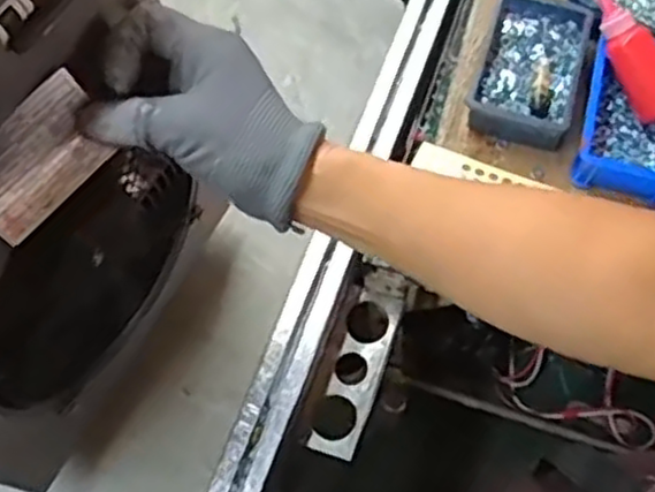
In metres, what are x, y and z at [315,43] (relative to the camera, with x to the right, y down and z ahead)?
(-0.009, -0.214, 0.848)

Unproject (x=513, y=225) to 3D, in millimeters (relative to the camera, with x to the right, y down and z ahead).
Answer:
(95, -11, 402)

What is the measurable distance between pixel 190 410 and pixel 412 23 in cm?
43.0

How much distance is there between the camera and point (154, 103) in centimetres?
40.2

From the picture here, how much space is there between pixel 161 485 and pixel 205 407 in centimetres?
6.6

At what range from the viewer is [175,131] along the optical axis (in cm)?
39.8

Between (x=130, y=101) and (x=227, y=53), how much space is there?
52 millimetres

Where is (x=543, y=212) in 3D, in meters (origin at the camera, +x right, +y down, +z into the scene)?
(0.110, -0.017, 0.399)

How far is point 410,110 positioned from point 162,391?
1.084 ft

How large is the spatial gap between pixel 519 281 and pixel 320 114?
44.7 cm

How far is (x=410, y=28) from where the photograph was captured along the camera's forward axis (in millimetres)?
815

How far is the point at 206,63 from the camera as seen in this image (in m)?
0.395

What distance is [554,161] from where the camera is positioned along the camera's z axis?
73.1cm

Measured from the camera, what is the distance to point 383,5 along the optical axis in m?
0.829

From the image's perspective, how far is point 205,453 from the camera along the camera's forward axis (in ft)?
2.233

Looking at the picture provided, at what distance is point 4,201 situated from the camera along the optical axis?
410mm

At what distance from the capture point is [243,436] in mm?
681
